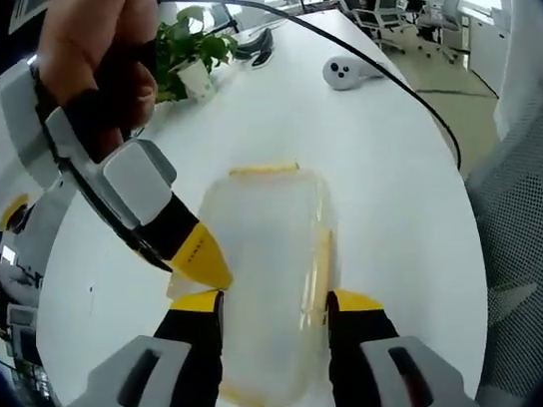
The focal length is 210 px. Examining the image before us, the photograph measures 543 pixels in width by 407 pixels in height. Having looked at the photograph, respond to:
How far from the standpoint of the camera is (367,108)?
28.8 centimetres

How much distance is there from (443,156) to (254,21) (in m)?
4.22

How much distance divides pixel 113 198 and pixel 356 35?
80.9cm

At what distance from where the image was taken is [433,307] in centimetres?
12.8

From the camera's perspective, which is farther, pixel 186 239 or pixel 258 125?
pixel 258 125

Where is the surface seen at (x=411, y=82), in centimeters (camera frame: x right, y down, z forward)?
(139.5, -121.3, 151.5)

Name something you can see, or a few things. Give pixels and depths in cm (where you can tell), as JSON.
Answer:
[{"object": "black cable", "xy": [408, 91]}, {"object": "long white worktop", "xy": [388, 153], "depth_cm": 23.1}, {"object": "potted green plant", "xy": [192, 52], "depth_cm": 42.2}]

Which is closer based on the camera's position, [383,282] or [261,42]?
[383,282]

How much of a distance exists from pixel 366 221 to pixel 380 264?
0.05 meters

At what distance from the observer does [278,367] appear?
14.9cm

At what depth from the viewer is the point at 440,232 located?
0.16m

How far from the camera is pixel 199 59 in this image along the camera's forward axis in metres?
0.44

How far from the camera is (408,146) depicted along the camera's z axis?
0.739 feet

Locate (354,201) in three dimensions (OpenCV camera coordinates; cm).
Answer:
(8.9, -0.2, 21.5)

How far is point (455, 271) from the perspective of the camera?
134mm

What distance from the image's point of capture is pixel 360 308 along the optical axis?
0.275 ft

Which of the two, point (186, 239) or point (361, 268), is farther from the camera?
point (361, 268)

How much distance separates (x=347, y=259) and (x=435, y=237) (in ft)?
0.31
